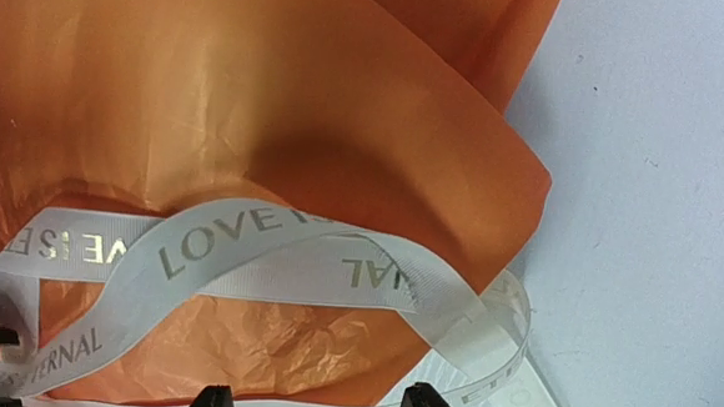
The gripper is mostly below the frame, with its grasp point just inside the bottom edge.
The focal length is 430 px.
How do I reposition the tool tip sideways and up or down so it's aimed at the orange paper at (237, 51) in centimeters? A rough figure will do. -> 2 to the left and 7 up
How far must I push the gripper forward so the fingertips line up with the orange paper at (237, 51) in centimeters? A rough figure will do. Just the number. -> 5
